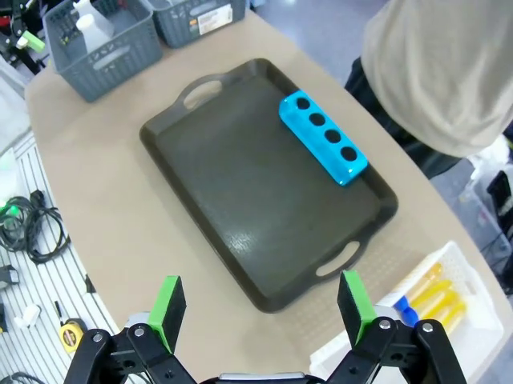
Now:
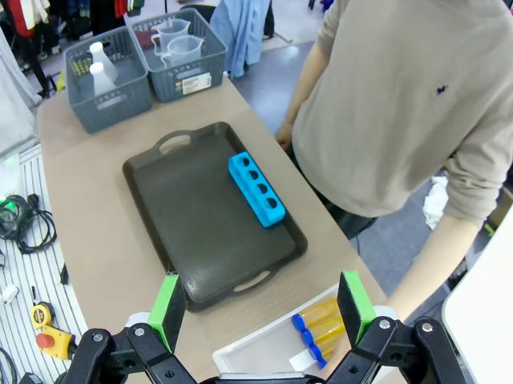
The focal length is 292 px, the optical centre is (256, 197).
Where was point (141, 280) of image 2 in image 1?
[191, 280]
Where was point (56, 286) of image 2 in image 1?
[83, 296]
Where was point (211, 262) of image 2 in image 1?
[280, 242]
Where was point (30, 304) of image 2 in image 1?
[57, 323]
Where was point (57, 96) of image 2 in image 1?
[44, 70]
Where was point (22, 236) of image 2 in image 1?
[33, 243]
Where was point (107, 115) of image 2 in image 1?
[107, 75]
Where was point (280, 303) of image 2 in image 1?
[372, 280]
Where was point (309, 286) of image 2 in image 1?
[402, 253]
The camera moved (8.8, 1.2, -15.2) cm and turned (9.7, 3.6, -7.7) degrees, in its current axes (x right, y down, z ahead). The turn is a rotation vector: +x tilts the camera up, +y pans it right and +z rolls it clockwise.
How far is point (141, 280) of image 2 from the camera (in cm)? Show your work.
In image 1: (191, 280)
Lens distortion: too large to triangulate
Depth by eye: about 55.5 cm
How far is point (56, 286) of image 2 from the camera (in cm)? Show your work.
In image 1: (83, 296)
Lens distortion: too large to triangulate
Depth by eye: about 63.7 cm
